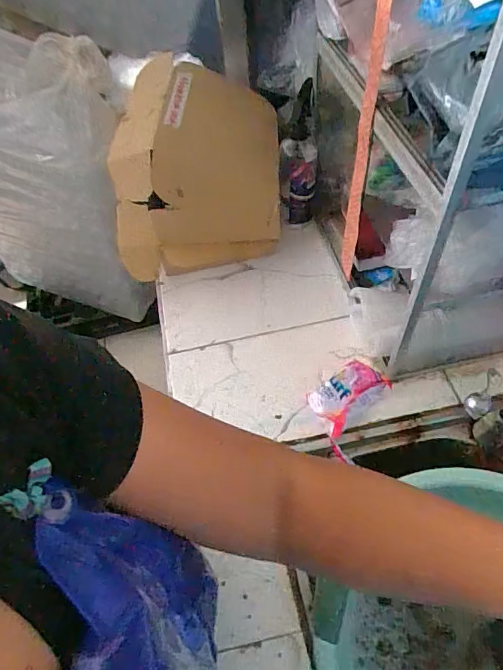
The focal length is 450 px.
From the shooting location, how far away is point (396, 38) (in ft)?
1.606

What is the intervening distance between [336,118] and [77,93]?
2.606 feet

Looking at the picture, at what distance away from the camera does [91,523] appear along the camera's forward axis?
9.21 inches

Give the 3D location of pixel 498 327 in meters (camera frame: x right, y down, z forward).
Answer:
(0.348, -0.011, 0.637)

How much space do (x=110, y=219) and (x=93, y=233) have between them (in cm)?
11.5

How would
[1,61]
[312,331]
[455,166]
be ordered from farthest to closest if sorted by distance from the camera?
[1,61] > [312,331] > [455,166]

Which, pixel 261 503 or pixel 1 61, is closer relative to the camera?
pixel 261 503

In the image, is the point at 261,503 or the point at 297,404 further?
the point at 297,404

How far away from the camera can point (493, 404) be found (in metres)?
0.620

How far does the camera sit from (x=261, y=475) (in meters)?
0.316

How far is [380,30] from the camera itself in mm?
483

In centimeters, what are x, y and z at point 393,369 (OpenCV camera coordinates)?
(20.7, 5.0, 66.0)

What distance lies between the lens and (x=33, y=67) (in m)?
1.183

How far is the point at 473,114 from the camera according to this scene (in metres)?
0.343

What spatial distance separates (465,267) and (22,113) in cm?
117.9

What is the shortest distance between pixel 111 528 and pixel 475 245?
1.470ft

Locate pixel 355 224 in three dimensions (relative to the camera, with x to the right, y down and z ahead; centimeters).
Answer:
(15.2, -16.2, 66.0)

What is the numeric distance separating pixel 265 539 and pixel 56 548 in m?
0.147

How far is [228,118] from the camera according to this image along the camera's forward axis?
0.752 meters

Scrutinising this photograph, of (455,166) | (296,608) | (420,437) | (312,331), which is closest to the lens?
(455,166)

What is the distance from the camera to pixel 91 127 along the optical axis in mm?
1200

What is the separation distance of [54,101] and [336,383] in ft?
3.576

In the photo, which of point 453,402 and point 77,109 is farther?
point 77,109
